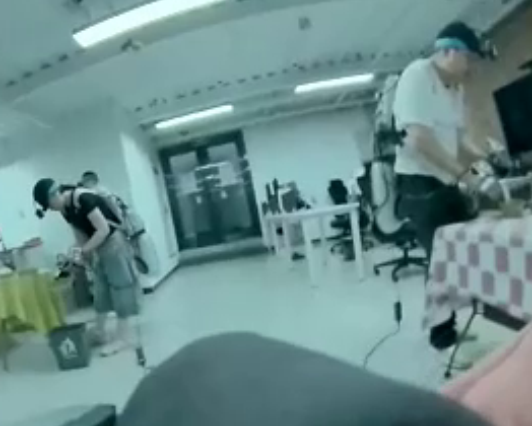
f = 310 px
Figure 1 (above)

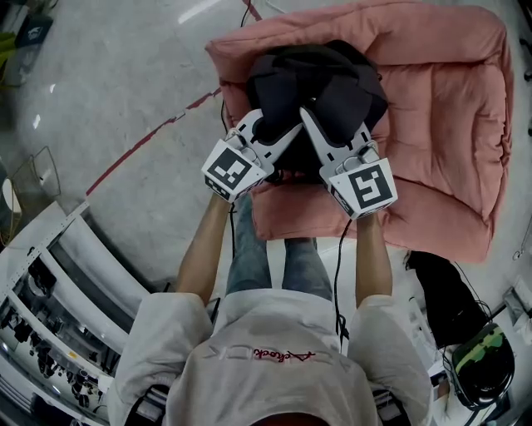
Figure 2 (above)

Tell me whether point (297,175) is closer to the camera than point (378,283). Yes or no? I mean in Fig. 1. no
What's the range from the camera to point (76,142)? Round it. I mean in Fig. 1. 3.6 metres
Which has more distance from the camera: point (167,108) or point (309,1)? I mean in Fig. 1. point (167,108)
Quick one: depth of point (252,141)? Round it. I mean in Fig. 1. 5.1 metres
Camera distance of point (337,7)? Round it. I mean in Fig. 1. 3.4 metres
